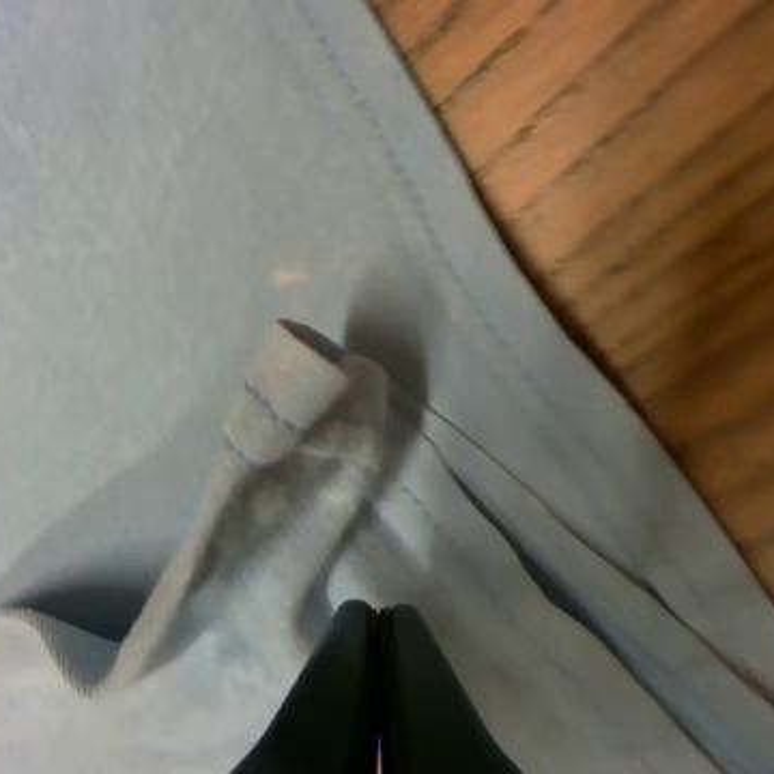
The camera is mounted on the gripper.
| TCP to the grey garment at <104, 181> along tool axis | 67 millimeters |
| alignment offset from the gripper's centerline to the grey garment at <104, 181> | 53 millimeters to the left, 51 millimeters up |
